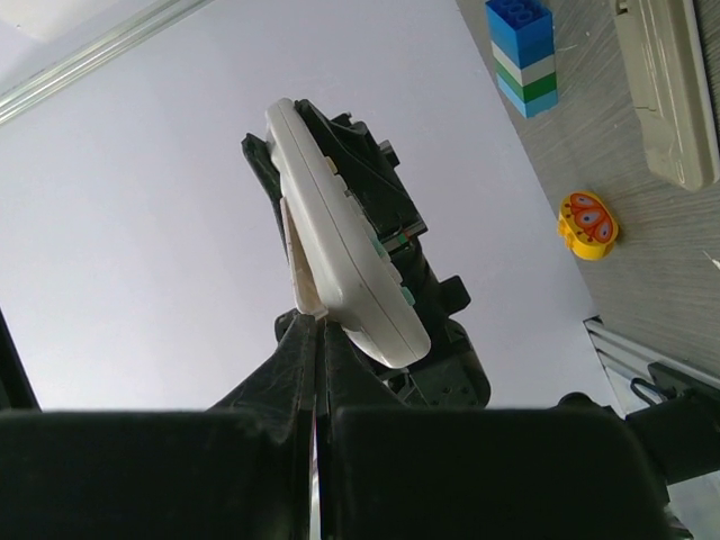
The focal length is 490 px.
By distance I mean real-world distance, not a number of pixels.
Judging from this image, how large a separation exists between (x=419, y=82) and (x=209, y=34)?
0.352 m

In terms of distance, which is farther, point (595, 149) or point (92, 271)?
point (92, 271)

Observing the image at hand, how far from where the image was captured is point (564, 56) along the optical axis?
42.5 centimetres

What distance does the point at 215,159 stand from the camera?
0.787m

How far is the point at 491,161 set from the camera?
0.741m

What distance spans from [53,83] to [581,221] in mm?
833

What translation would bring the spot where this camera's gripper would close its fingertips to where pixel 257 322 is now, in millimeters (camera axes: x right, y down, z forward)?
(-157, 68, 640)

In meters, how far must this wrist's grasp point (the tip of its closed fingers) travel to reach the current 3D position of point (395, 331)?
0.025

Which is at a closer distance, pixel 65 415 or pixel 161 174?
pixel 65 415

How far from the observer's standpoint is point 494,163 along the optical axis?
74.0cm

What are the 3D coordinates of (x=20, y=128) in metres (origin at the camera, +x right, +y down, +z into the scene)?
(-0.603, -0.251, 0.822)

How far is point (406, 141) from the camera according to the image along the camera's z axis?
0.754 metres

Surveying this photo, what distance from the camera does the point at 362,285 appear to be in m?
0.128

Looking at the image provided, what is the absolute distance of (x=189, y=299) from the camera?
2.626ft

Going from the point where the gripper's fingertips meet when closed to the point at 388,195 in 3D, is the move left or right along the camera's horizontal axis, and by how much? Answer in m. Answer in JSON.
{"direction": "right", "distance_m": 0.026}

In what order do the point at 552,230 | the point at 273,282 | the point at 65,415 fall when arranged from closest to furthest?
the point at 65,415
the point at 552,230
the point at 273,282

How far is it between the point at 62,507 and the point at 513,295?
0.762 meters

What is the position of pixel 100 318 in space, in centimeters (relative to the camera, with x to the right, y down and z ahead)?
(-45.3, 8.5, 81.8)

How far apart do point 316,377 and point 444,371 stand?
262 millimetres

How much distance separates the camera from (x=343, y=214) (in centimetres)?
14.6

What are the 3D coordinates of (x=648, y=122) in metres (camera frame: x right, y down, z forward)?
(0.174, -0.090, 0.304)

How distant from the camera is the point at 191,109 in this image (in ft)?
2.585

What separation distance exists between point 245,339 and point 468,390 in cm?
51.6

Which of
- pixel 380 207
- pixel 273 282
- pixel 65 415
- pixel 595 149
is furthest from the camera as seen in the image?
pixel 273 282

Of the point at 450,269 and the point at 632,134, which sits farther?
the point at 450,269

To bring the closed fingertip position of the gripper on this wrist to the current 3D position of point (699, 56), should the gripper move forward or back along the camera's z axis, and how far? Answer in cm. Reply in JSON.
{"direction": "forward", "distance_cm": 11.5}

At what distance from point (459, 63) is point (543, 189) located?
9.32 inches
